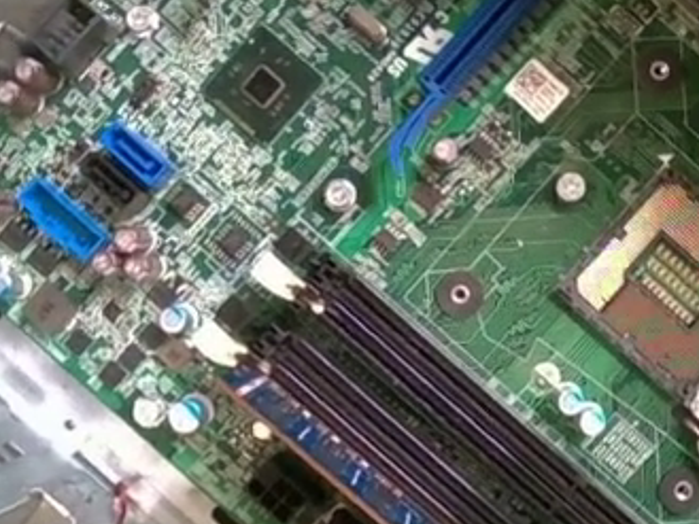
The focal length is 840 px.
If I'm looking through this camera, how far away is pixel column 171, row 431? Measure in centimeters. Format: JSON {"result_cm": 21.8}
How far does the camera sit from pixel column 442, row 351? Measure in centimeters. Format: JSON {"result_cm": 20.4}
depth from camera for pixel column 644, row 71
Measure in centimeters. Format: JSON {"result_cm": 20.7}
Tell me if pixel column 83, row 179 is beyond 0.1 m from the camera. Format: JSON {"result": true}
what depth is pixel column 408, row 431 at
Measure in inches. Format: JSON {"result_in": 8.1}
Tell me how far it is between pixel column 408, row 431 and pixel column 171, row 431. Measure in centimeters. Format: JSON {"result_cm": 6.1}
